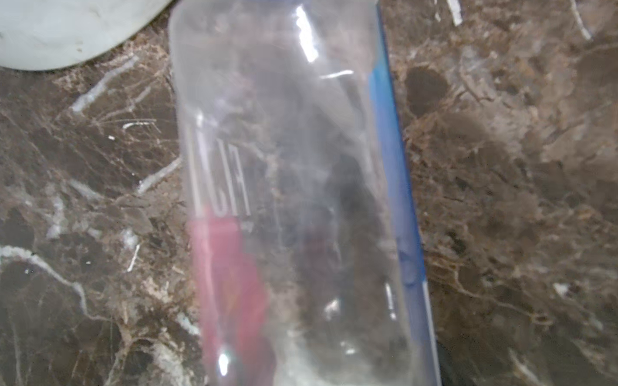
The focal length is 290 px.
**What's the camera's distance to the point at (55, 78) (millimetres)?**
About 157 millimetres.

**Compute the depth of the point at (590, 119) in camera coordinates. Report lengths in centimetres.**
Roughly 8.8 centimetres.

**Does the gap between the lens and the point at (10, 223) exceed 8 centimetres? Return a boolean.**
True

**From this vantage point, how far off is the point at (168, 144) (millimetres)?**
137 millimetres or so.

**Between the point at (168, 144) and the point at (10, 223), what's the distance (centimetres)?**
My estimate is 9.7 centimetres.

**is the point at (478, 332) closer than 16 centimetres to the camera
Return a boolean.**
True

